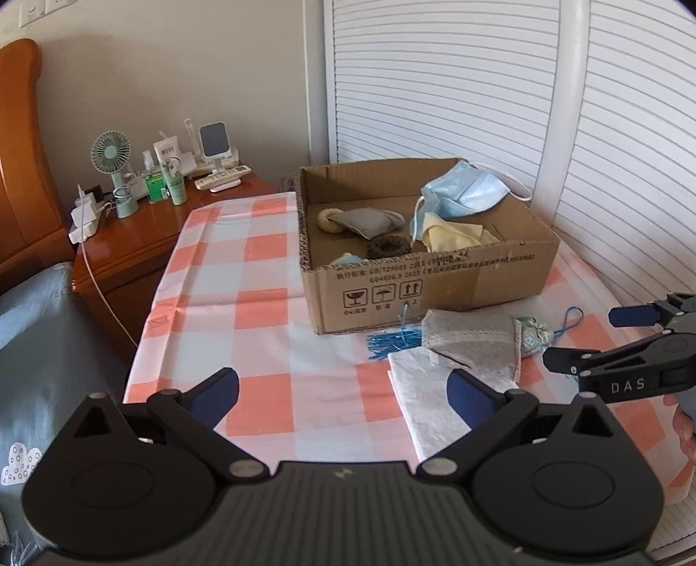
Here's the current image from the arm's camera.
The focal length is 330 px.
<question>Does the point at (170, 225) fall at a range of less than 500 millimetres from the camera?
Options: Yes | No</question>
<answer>No</answer>
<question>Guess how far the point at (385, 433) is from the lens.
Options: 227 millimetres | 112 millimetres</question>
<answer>227 millimetres</answer>
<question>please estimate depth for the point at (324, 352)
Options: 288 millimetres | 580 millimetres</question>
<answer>288 millimetres</answer>
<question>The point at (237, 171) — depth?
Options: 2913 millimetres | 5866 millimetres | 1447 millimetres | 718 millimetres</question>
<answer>718 millimetres</answer>
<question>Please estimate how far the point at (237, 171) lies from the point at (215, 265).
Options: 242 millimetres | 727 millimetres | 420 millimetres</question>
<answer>420 millimetres</answer>
